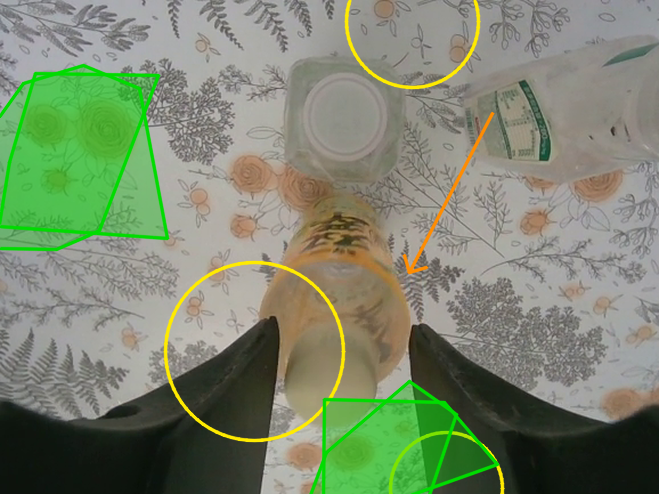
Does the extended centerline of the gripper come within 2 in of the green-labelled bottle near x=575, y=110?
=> No
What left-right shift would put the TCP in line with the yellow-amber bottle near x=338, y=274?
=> 0.1 in to the left
